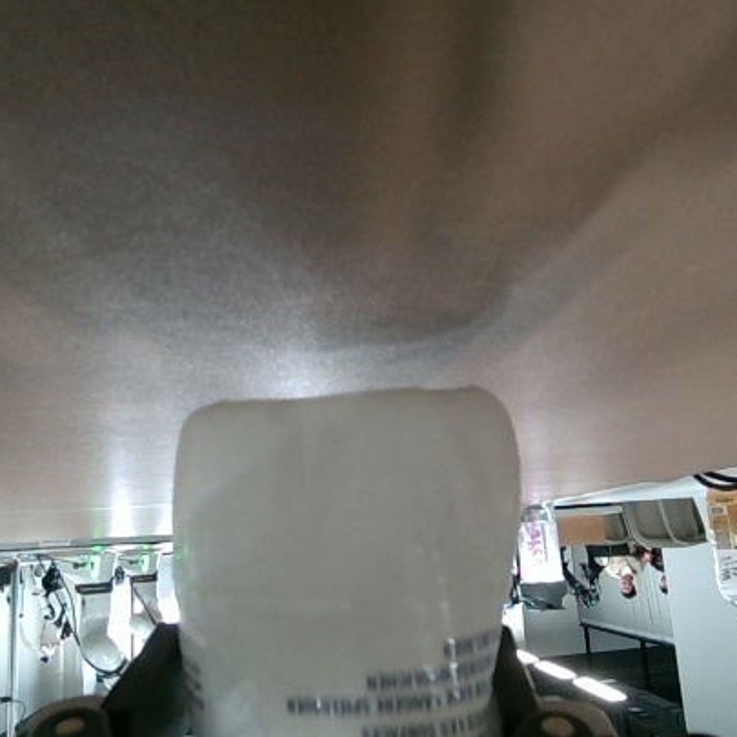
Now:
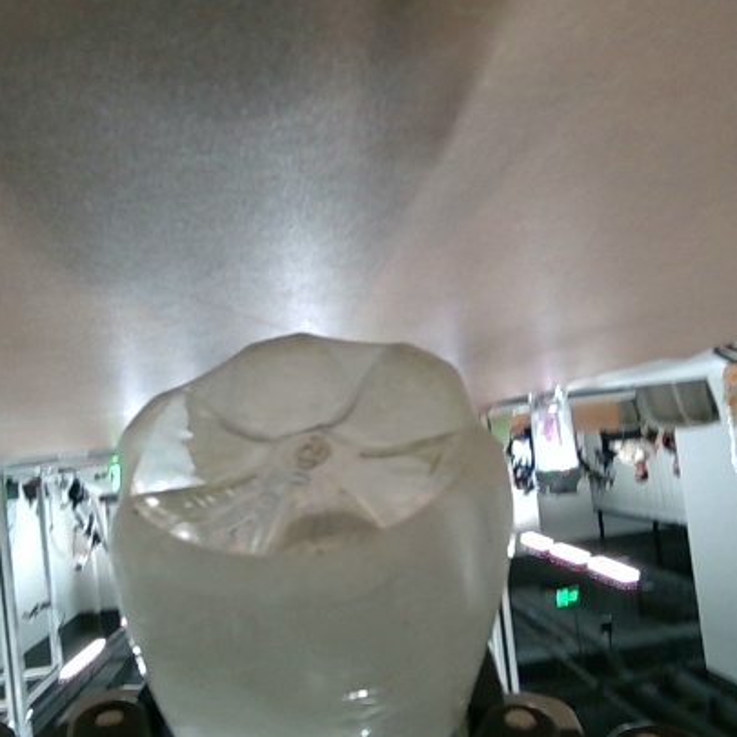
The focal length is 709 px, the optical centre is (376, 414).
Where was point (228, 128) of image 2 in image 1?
[265, 304]
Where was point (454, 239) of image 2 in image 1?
[448, 383]
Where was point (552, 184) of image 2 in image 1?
[535, 348]
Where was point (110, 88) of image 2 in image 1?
[176, 277]
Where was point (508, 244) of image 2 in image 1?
[496, 388]
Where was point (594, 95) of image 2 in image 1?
[568, 292]
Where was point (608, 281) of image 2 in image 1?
[588, 417]
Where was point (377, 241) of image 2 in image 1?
[380, 382]
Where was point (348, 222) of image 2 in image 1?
[356, 369]
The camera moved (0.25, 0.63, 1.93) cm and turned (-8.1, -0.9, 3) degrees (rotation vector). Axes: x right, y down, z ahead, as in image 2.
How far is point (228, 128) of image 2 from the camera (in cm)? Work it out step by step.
Same point in image 1: (265, 304)
Lens distortion: small
With the camera's turn undone = (265, 304) rotated by (8.1, 0.9, -3) degrees = (265, 205)
Parallax in y = 205 − 128 = 77 px
Pixels from centre = 205 − 414 = -209 px
Depth = (focal length × move down − pixels from centre × move ahead) ÷ parallax = (709 × 0.63 − (-209) × 1.93) ÷ 77 = (446.67 − (-403.37)) ÷ 77 = 850.04 ÷ 77 = 11.0 cm
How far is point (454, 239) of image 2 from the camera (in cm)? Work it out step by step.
Same point in image 1: (448, 383)
Lens distortion: small
With the camera's turn undone = (448, 383) rotated by (8.1, 0.9, -3) degrees = (456, 277)
Parallax in y = 277 − 239 = 38 px
Pixels from centre = 277 − 414 = -137 px
Depth = (focal length × move down − pixels from centre × move ahead) ÷ parallax = (709 × 0.63 − (-137) × 1.93) ÷ 38 = (446.67 − (-264.41)) ÷ 38 = 711.08 ÷ 38 = 18.7 cm
